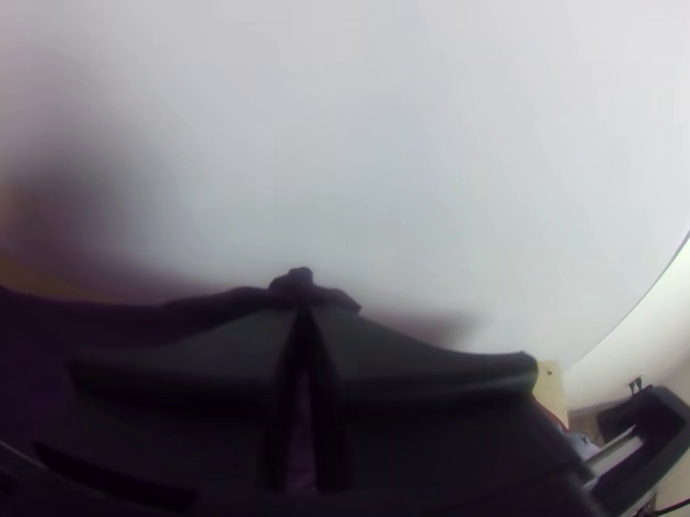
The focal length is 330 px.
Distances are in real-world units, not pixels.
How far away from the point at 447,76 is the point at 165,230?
41.2 cm

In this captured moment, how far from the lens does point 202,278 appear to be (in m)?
0.495

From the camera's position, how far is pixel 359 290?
48.0cm

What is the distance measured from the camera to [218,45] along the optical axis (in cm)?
23.7

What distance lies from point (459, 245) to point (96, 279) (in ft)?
2.208

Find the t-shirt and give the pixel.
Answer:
(35,344)

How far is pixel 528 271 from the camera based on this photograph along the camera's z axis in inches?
16.82

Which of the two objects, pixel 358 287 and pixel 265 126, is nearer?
pixel 265 126

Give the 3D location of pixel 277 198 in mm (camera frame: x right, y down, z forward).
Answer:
(-77, -69, 368)

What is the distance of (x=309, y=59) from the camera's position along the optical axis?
0.249 meters

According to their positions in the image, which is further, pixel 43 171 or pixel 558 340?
pixel 558 340

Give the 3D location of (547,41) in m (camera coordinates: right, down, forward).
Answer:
(0.192, -0.184, 0.207)

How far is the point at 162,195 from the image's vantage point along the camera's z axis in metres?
0.376

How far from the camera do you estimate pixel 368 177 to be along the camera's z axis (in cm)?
33.9

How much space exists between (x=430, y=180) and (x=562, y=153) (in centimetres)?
15.9

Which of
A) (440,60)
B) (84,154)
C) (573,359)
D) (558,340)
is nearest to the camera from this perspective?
(440,60)

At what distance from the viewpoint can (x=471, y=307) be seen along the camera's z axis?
49.6 cm

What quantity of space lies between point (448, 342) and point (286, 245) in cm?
35.9
